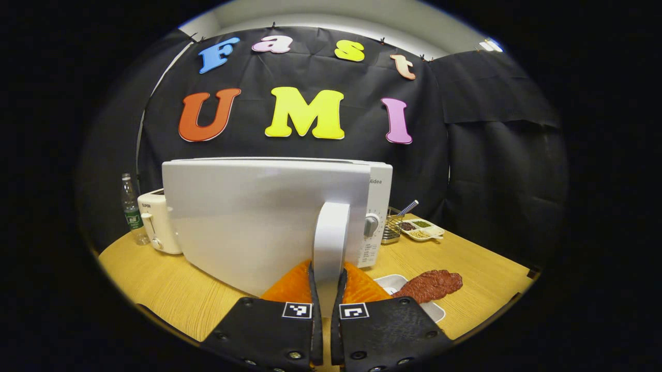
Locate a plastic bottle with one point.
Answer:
[132,209]

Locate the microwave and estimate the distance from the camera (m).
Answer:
(377, 206), 0.254 m

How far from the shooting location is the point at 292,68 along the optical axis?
22.62 inches

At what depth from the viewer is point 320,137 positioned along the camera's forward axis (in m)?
0.658

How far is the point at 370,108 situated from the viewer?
0.682 meters

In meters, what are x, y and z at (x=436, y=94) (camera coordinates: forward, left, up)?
(0.730, -0.712, 0.701)

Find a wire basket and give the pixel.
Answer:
(392, 227)

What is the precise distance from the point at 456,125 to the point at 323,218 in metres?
1.066

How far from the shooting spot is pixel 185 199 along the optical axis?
13.8cm

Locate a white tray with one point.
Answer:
[395, 283]

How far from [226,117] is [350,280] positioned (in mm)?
756

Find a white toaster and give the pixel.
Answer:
(158,222)

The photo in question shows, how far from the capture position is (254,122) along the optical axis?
23.07 inches

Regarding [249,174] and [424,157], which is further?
[424,157]

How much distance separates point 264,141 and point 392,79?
2.630 feet

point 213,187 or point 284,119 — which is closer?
point 213,187

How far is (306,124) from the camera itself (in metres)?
0.641

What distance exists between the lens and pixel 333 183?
4.84 inches

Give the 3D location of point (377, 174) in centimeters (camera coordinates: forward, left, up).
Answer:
(24.2, -7.6, 2.6)

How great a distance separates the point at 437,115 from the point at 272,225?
43.09 inches

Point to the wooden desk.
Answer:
(476, 274)

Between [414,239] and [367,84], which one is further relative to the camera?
[367,84]

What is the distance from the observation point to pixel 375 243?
27.0 centimetres
